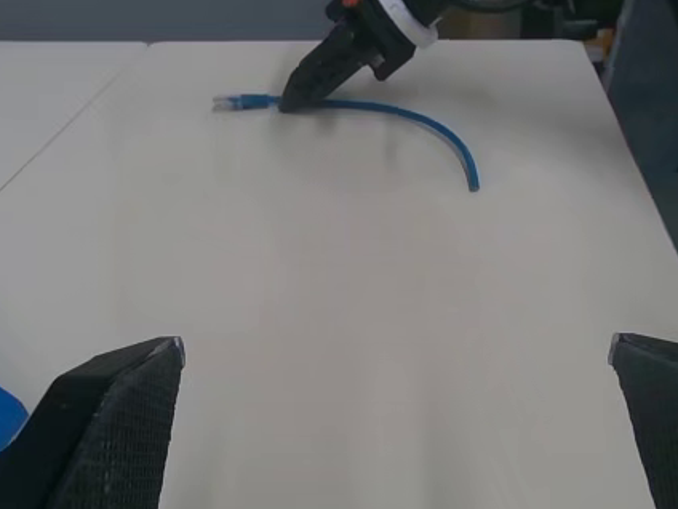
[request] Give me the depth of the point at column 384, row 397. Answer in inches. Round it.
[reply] Around 9 in.
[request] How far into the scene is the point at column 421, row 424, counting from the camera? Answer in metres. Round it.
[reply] Estimated at 0.23 m.
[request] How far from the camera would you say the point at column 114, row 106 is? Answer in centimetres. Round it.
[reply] Depth: 47 cm.
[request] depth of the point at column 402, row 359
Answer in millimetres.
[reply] Somewhere near 254 mm.
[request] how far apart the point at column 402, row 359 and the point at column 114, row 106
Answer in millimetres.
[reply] It's about 329 mm.
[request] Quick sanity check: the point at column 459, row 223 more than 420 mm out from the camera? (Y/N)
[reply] N.
